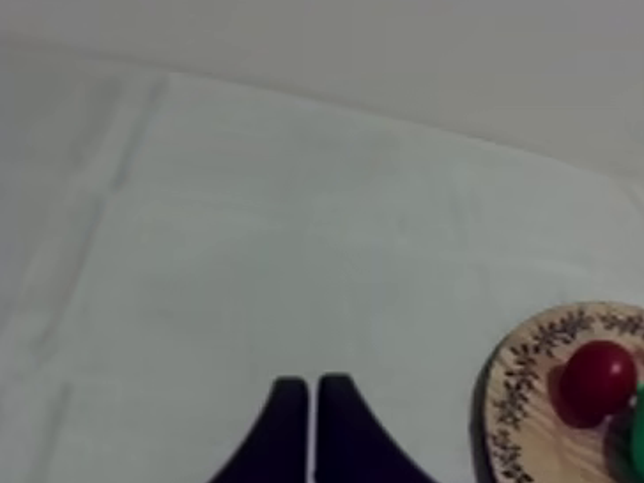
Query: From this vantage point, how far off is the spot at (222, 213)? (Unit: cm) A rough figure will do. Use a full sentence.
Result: The depth of the spot at (222, 213) is 49 cm.
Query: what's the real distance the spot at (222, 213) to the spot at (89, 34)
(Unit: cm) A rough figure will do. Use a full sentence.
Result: Between the spot at (222, 213) and the spot at (89, 34), the distance is 29 cm.
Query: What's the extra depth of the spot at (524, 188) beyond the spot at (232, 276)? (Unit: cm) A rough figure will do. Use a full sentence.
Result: Compared with the spot at (232, 276), the spot at (524, 188) is farther from the lens by 21 cm.
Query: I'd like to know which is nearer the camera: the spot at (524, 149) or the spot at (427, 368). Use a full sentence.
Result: Out of the spot at (524, 149) and the spot at (427, 368), closest to the camera is the spot at (427, 368).
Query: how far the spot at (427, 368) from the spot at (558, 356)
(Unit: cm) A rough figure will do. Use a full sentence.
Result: The real-world distance between the spot at (427, 368) and the spot at (558, 356) is approximately 10 cm.
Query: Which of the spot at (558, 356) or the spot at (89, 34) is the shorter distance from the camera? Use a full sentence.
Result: Between the spot at (558, 356) and the spot at (89, 34), the lens is nearest to the spot at (558, 356).
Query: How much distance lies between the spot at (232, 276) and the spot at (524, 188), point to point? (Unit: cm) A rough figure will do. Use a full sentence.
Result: Measured point to point, the spot at (232, 276) and the spot at (524, 188) are 34 cm apart.
